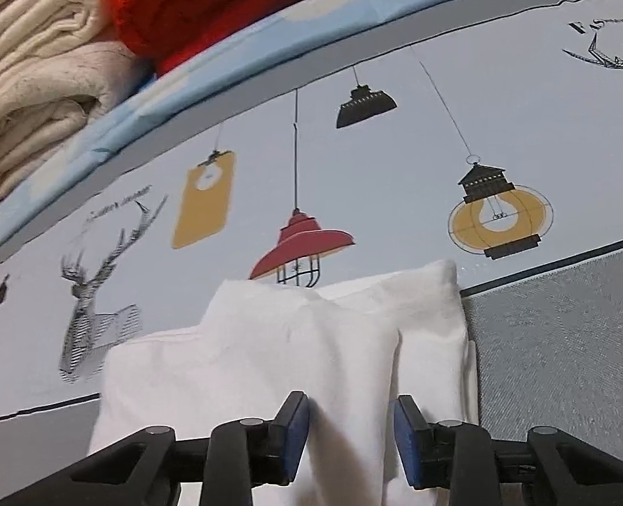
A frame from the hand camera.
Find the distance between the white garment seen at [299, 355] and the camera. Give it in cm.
17.4 centimeters.
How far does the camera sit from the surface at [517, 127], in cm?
28.1 centimeters.
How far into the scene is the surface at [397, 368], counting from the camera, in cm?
16.7 centimeters.
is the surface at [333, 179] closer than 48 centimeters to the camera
Yes.
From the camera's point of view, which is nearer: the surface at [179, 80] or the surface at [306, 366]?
The surface at [306, 366].
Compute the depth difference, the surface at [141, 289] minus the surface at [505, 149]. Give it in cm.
9.3 centimeters.
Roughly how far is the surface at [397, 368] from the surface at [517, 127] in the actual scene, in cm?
21.5 centimeters.
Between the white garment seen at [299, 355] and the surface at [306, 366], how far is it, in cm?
0.7 centimeters.
